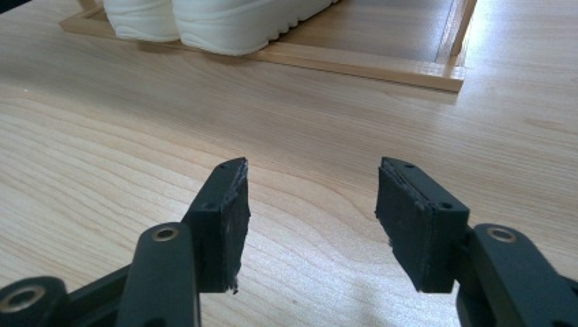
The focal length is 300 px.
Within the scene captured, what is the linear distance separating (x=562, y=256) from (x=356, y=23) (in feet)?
0.805

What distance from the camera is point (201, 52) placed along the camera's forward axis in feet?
0.976

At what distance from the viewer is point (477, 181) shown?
0.546 ft

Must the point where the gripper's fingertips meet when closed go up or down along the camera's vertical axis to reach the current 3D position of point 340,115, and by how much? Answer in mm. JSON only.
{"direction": "up", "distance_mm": 44}

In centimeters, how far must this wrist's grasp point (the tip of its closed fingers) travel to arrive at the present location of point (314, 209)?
5.8

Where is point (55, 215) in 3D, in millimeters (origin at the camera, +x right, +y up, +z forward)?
(-147, -33, 185)

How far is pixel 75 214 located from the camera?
0.605ft

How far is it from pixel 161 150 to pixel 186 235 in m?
0.162

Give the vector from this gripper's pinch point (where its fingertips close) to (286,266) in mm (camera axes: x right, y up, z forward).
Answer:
(-9, -43, 36)

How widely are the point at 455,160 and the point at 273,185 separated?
0.366 feet

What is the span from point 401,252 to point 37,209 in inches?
8.70

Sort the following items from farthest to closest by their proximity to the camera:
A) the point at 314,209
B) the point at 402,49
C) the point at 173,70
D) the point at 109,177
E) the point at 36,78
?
the point at 36,78
the point at 173,70
the point at 402,49
the point at 109,177
the point at 314,209

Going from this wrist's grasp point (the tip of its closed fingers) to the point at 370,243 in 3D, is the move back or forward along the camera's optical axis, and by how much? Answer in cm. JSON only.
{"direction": "forward", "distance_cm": 3.9}

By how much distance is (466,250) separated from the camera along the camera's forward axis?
2.74 inches

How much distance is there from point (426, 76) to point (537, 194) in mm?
106

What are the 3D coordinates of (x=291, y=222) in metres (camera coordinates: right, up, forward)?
(0.002, -0.032, 0.164)

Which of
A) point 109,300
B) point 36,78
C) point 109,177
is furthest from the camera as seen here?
point 36,78

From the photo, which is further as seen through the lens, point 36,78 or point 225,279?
point 36,78

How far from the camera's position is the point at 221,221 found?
73 millimetres

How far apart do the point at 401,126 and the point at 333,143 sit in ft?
0.159

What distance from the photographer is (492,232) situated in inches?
2.68

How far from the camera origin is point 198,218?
73 mm

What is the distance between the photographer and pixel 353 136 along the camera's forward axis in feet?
0.654

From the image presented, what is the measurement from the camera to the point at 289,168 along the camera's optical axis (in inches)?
7.43

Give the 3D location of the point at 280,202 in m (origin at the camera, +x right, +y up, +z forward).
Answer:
(-0.004, -0.022, 0.173)

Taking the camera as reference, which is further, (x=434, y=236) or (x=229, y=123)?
(x=229, y=123)

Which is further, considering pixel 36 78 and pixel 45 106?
pixel 36 78
